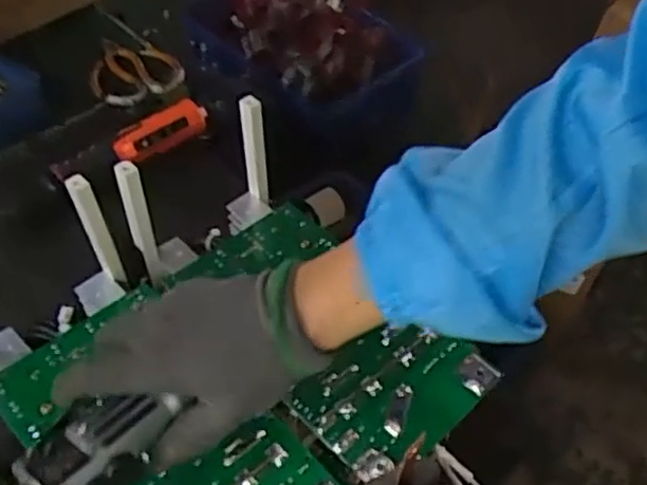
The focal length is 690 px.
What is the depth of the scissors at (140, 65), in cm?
85.0
